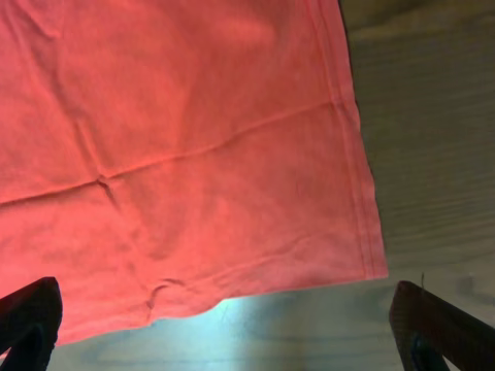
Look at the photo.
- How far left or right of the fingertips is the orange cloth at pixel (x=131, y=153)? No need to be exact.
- Left: 6 centimetres
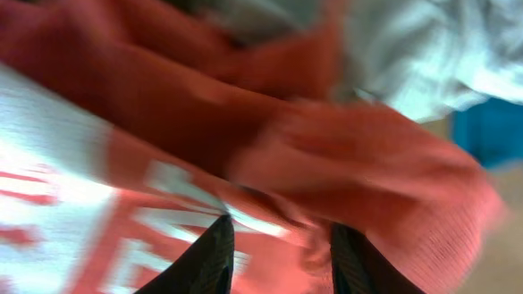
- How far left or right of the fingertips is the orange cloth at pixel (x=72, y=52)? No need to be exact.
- Left: 9 centimetres
